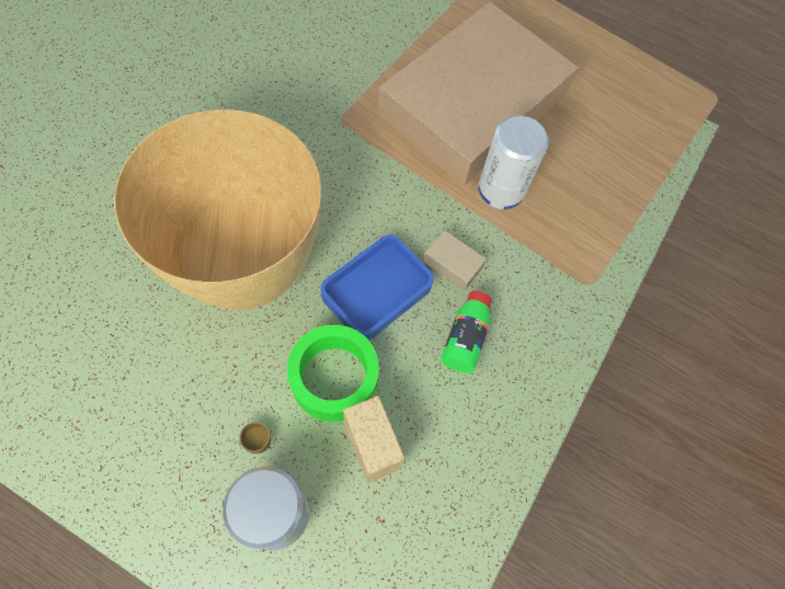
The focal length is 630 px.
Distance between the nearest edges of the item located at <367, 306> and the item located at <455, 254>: 11 mm
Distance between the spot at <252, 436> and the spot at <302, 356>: 108 mm
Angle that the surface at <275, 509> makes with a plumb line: 90 degrees
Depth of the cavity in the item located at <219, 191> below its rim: 145 mm
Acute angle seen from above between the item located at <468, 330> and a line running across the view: 70 degrees
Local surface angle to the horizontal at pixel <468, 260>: 0 degrees
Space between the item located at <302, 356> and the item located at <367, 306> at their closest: 5 mm
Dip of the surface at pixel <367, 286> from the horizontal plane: 0 degrees
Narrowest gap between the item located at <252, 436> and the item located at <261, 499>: 31 mm
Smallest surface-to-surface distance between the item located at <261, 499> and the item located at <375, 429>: 68 mm
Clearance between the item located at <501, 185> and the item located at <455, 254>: 81 mm
